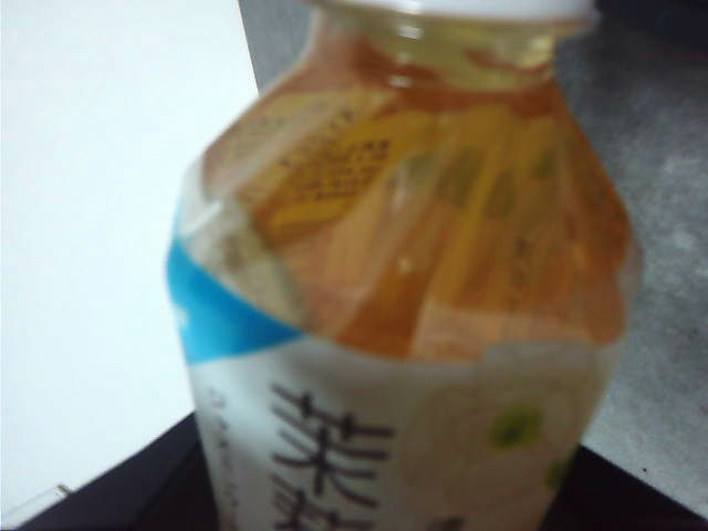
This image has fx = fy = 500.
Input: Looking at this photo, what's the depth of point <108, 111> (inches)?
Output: 20.5in
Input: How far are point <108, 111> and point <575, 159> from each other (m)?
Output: 0.469m
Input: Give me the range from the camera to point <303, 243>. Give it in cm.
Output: 23.0cm
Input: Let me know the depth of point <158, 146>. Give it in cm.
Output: 56.8cm
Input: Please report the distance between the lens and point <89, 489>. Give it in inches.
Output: 3.0in
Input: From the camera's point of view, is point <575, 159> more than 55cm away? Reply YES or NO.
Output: NO
